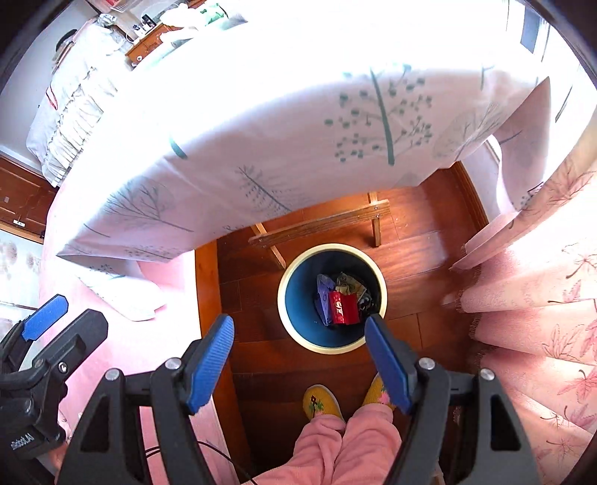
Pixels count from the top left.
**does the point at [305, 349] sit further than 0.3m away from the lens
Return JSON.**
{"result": true}

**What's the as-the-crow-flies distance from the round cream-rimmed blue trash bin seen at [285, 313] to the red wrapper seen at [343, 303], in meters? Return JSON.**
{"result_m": 0.194}

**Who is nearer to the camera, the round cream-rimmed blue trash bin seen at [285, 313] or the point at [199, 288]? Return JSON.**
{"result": "round cream-rimmed blue trash bin seen at [285, 313]"}

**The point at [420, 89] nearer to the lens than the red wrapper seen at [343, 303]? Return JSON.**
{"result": true}

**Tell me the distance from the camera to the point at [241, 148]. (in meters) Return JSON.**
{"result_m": 0.141}

